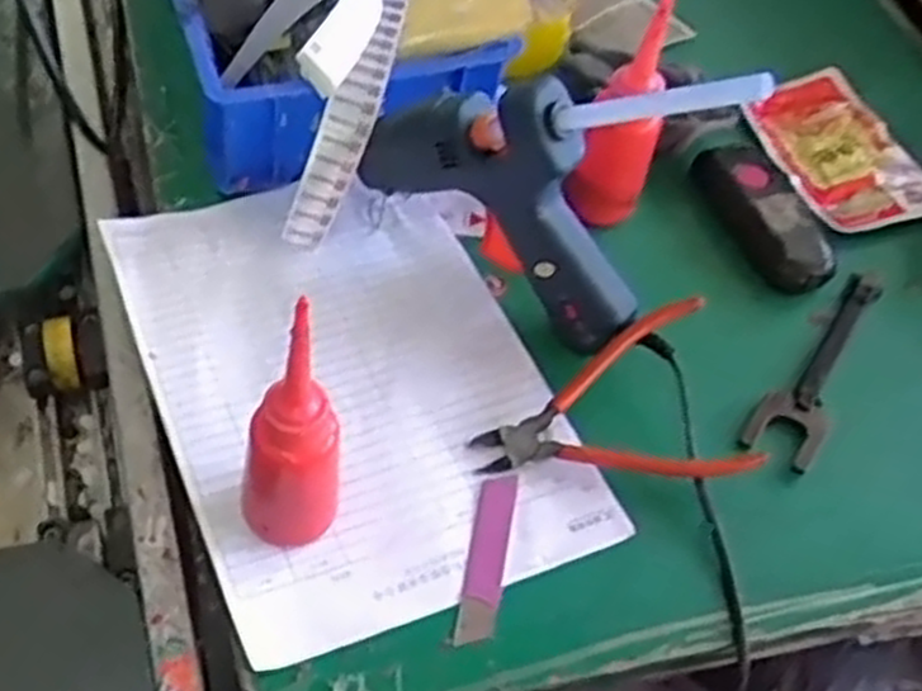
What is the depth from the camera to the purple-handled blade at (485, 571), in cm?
50.6
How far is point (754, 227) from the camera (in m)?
0.611
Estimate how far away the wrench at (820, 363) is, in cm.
57.7
